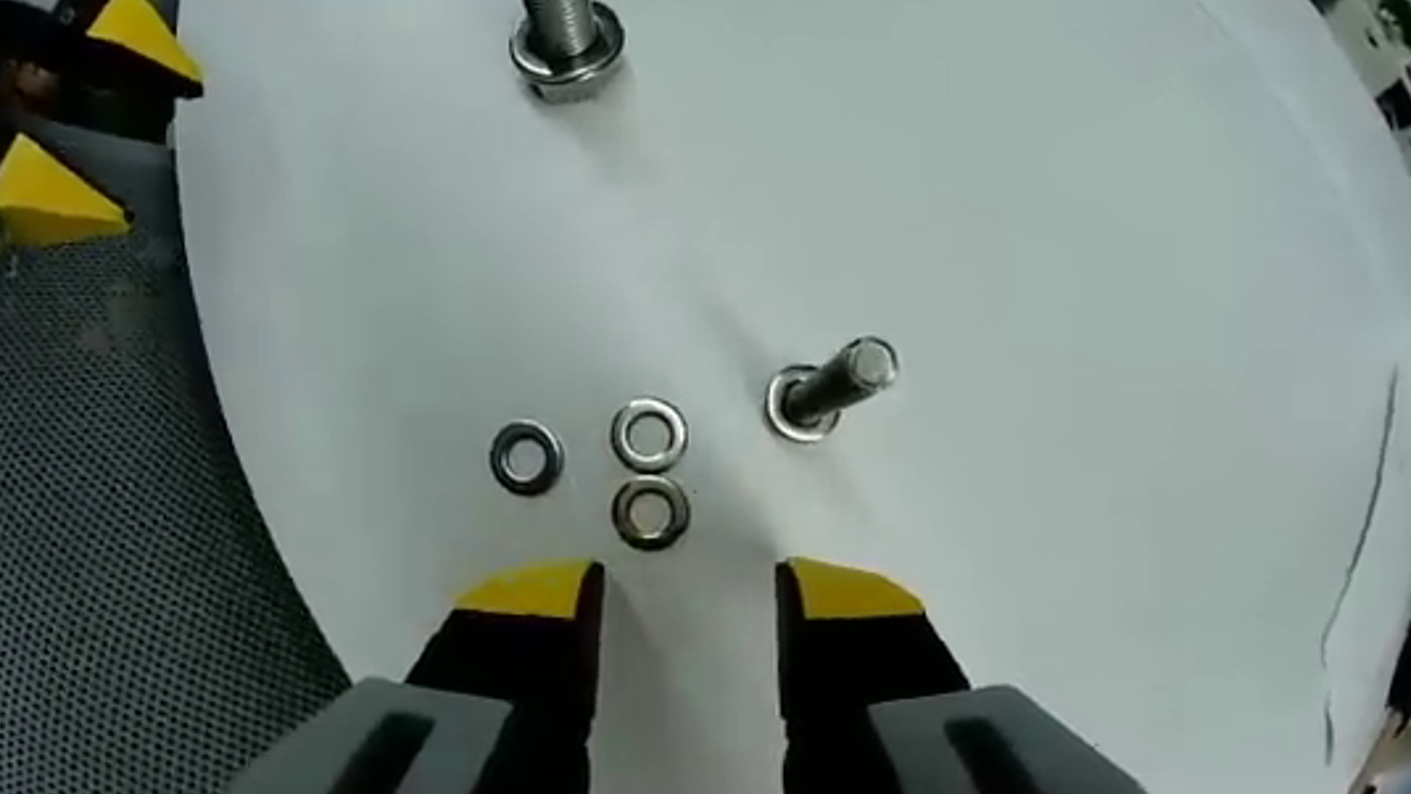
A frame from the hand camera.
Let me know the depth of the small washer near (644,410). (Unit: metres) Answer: The depth is 0.142 metres.
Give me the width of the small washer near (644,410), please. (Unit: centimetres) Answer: Best guess: 1.9 centimetres.
